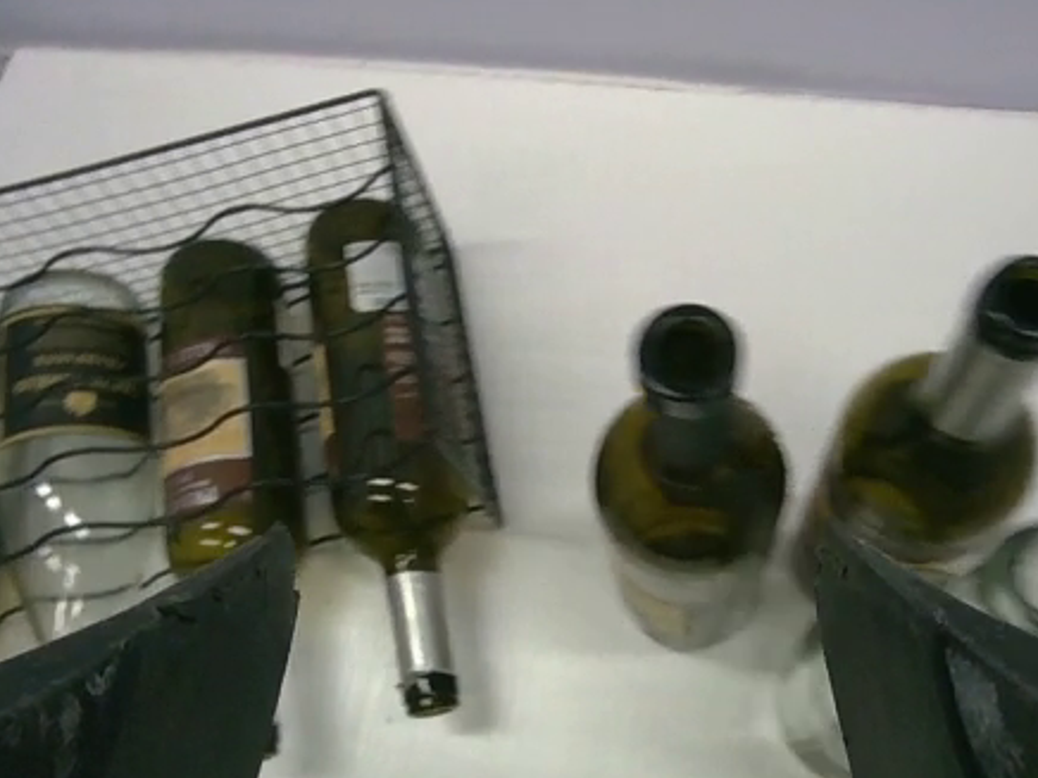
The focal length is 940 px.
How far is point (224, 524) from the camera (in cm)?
47.7
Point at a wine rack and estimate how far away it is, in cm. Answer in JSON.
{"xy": [248, 182], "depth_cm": 65.2}
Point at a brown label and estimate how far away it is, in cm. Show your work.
Pixel: (201, 396)
Edges: (163, 430), (251, 426)
Apparent span = √((251 − 163)² + (430 − 426)²) = 88 px
True span ≈ 4.9 cm
Distance = focal length × true span / apparent span = 940 × 4.9 / 88 = 52.3 cm
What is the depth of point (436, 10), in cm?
63.7
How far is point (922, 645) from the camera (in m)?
0.101
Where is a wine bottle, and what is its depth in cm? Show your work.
Pixel: (398, 491)
Edges: (338, 205), (445, 713)
Apparent span = √((445 − 338)² + (713 − 205)²) = 519 px
True span ≈ 29.0 cm
Distance = focal length × true span / apparent span = 940 × 29.0 / 519 = 52.5 cm
